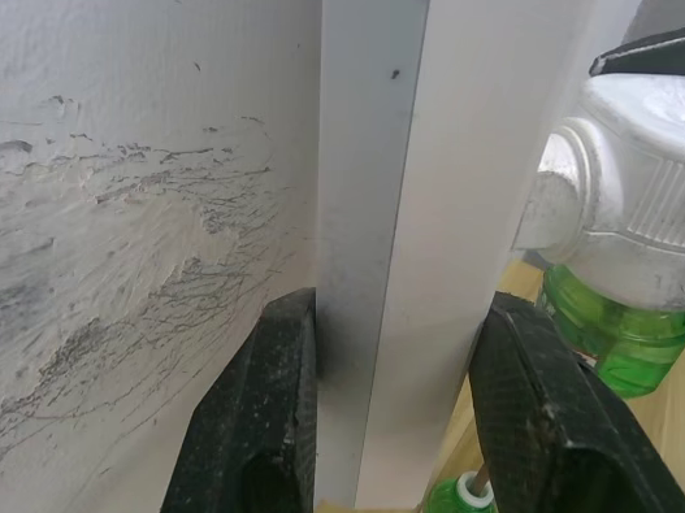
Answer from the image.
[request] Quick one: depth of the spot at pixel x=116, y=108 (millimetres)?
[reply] 96
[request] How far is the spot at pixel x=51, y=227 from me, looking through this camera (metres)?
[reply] 0.096
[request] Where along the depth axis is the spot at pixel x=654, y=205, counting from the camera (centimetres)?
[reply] 10.2
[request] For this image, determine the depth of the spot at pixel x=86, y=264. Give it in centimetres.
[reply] 10.7
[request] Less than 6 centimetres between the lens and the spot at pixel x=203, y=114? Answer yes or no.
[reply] No.
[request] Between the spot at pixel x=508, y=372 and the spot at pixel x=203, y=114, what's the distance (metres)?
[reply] 0.085
